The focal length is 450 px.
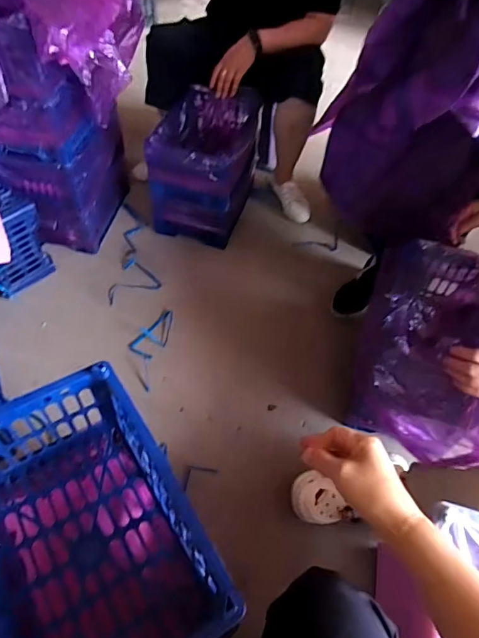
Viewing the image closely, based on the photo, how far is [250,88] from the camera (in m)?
1.293

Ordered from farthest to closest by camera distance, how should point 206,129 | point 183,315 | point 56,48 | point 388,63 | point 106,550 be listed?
point 206,129 → point 183,315 → point 56,48 → point 388,63 → point 106,550

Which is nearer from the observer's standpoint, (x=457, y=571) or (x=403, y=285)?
(x=457, y=571)

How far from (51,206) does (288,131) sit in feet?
2.290

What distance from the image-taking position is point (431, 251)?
3.284 feet

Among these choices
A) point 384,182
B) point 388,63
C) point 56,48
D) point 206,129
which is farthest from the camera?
point 206,129

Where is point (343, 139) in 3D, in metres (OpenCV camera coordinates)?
(0.219, -0.377, 0.951)

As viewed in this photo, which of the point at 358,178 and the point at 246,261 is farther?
the point at 246,261

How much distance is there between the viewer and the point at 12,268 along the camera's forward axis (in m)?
1.192

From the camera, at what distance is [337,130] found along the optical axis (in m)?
0.946

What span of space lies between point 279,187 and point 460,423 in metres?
0.976

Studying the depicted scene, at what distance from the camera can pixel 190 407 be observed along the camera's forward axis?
105.8cm

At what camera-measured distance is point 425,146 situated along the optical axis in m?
0.825

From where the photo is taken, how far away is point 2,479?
2.004 feet

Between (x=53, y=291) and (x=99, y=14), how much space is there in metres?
0.672

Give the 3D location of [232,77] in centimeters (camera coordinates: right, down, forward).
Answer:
(-1.7, -62.8, 118.4)

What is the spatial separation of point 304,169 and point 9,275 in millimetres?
945

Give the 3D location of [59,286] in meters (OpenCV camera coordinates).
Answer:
(-0.495, -0.088, 1.248)

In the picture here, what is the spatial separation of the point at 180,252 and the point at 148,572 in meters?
0.944

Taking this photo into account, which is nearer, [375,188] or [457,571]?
[457,571]

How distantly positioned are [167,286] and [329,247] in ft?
1.709

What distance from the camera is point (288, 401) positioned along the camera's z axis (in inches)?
42.68

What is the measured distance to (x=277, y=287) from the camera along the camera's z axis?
1320mm
